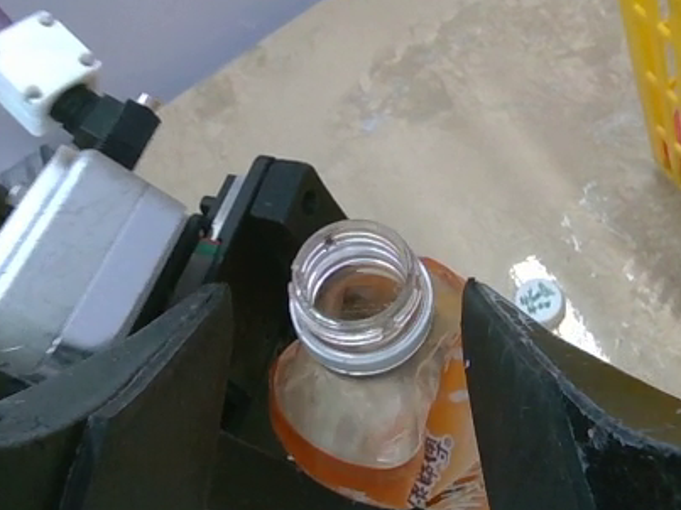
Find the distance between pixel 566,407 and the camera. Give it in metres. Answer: I'd estimate 0.079 metres.
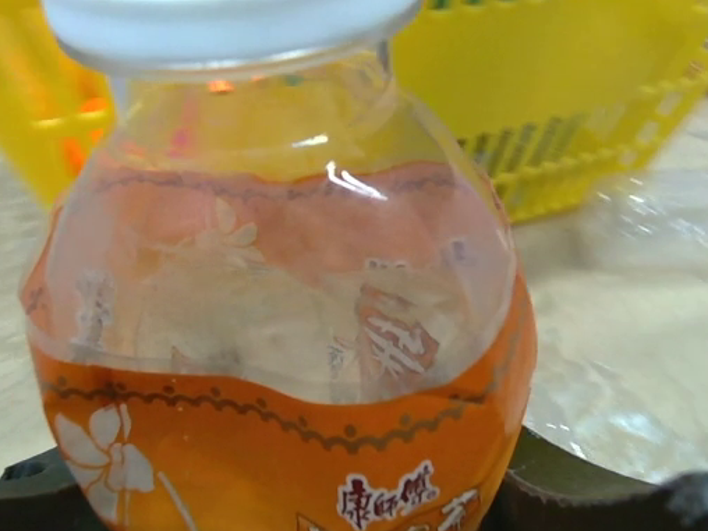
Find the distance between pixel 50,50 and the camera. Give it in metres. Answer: I'd estimate 0.176 metres.
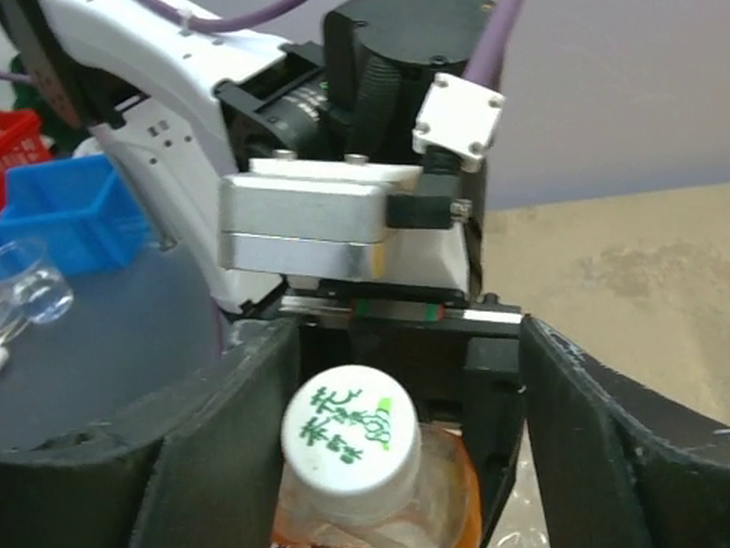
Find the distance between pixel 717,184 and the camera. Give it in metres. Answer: I'd estimate 0.730 metres.
